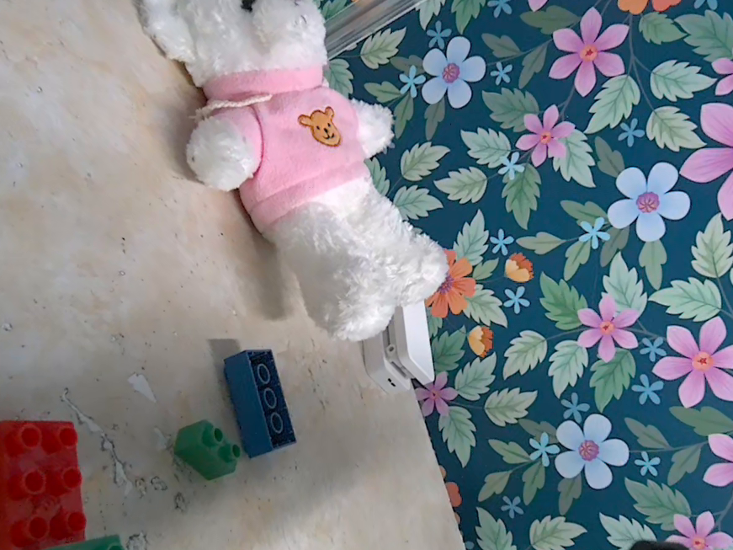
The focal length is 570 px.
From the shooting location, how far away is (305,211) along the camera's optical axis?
0.452 metres

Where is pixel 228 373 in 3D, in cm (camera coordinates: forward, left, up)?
(37.6, 9.3, -6.3)

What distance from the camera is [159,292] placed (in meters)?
0.350

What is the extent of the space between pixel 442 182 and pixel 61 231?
1.877 ft

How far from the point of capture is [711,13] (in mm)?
675

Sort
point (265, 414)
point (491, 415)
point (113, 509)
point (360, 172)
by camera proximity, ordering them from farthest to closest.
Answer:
point (491, 415) > point (360, 172) > point (265, 414) > point (113, 509)

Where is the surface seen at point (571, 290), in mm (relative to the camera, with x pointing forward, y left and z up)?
(726, -264, -21)

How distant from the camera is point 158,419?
31.1 cm

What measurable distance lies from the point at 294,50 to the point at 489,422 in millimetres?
522

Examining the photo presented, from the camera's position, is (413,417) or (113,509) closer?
(113,509)

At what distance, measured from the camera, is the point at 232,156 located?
0.402 m

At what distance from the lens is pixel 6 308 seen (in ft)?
0.836

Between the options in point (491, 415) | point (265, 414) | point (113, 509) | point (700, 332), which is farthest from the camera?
point (491, 415)

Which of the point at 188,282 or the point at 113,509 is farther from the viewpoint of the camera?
the point at 188,282

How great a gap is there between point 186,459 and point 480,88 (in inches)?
24.68

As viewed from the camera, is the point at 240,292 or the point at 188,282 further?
the point at 240,292

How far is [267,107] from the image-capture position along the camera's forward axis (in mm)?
448

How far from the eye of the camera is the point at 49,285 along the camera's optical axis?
0.281m

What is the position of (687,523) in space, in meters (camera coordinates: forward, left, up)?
(0.662, -0.393, -0.286)

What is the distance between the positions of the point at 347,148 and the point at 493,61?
1.265ft

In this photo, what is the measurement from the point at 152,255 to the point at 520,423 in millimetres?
552

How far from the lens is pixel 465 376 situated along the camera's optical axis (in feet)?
2.548

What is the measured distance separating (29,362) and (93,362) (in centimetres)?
3.5
